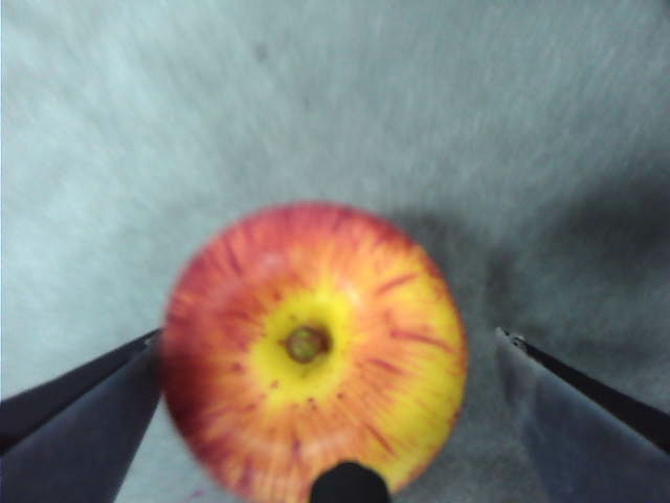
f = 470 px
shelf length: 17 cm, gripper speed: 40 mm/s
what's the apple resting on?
a plain grey surface
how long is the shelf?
17 cm
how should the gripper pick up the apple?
close the jaws gently around its sides and don't squeeze too hard, so it doesn't bruise or roll away.
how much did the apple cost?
can't tell from the photo
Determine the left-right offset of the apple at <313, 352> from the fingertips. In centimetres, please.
0.6 cm to the left
